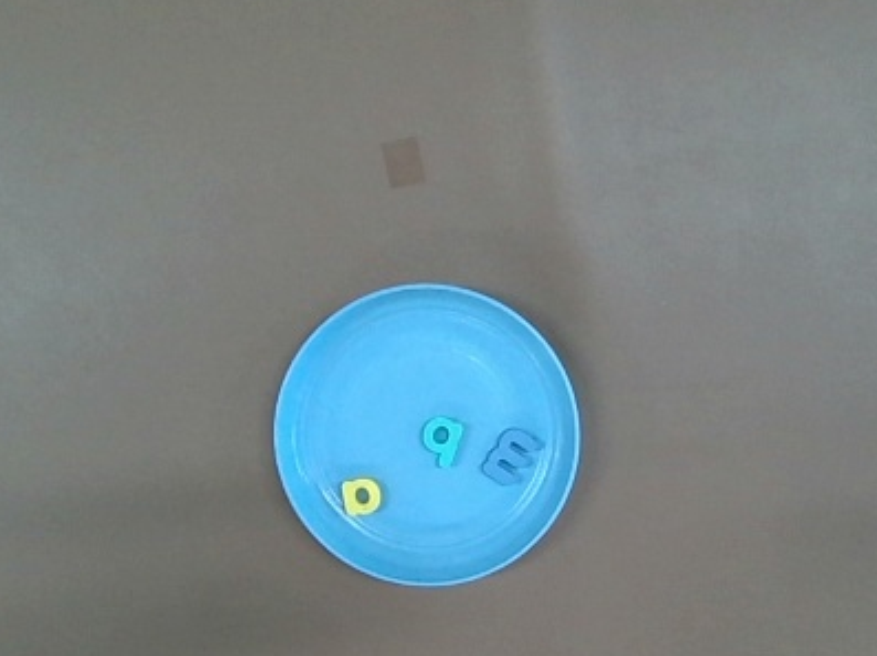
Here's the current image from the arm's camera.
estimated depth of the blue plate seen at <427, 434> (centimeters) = 56.8
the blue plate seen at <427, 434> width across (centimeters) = 19.7
